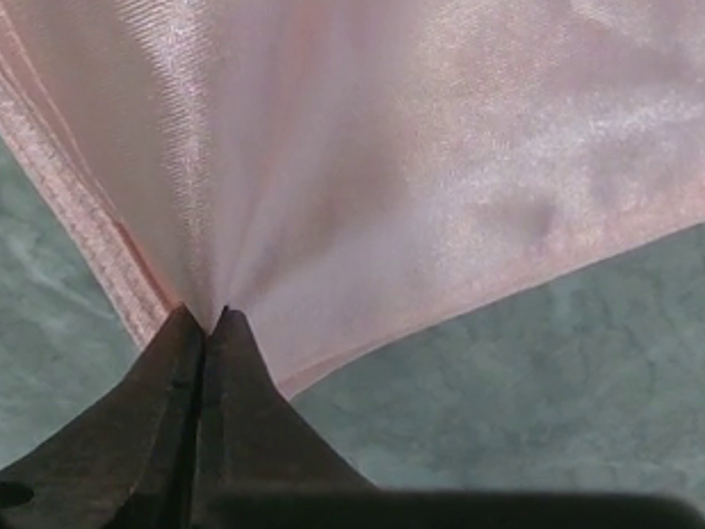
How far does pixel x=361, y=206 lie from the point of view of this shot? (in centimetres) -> 16.3
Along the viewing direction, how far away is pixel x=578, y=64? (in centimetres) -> 15.4
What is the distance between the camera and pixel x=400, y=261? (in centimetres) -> 17.3
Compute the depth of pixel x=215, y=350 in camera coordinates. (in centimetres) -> 12.0
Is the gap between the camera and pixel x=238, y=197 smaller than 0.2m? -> Yes.
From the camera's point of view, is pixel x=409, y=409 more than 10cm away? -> Yes.
